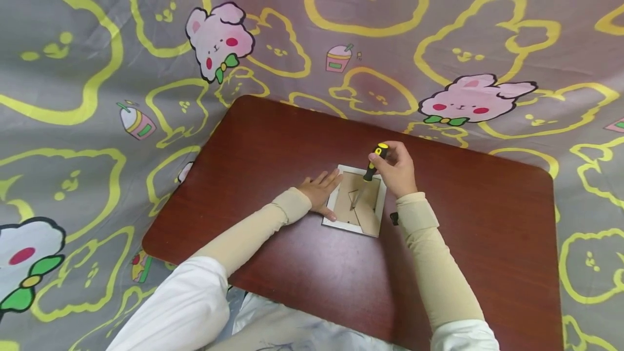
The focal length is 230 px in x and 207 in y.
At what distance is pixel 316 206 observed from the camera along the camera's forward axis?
0.543 m

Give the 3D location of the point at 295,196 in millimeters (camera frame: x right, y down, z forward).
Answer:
(-37, 52, 502)

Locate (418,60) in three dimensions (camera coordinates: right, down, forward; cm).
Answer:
(20.6, -24.7, 44.4)

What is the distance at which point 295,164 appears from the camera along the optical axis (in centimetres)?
68.1

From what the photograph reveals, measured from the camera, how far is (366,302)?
53.0 cm

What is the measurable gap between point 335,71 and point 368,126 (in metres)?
0.255

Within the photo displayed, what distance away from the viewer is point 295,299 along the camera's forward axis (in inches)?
20.89

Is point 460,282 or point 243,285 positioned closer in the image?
point 460,282

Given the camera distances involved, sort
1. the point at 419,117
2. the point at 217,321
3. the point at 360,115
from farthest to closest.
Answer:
the point at 360,115
the point at 419,117
the point at 217,321

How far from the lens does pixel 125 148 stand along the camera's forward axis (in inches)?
16.96

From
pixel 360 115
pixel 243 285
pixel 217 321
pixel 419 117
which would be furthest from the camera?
pixel 360 115

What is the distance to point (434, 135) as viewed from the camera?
26.66 inches

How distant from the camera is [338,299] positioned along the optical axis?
1.744 feet

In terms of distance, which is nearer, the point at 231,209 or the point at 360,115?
the point at 231,209

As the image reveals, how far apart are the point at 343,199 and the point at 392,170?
200mm

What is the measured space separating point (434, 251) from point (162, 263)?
68.9cm

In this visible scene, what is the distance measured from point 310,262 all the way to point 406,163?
346 mm

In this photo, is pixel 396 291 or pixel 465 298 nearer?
pixel 465 298

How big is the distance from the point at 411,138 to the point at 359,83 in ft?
0.865

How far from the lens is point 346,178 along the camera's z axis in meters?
0.636

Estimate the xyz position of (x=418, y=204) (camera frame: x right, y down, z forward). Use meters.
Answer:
(0.193, 0.059, 0.417)

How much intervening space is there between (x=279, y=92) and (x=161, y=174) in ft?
1.380

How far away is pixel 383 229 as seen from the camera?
1.910 feet
